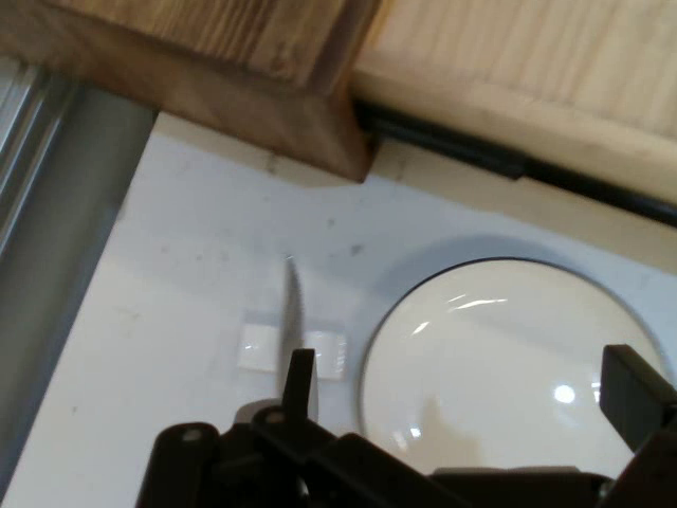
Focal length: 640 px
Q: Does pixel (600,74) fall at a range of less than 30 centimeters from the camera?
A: no
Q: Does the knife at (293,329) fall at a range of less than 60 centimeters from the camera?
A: yes
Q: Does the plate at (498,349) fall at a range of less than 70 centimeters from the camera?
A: yes
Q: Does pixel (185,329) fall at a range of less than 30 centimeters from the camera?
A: no
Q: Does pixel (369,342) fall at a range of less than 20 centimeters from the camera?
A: no
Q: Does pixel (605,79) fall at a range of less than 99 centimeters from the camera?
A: yes
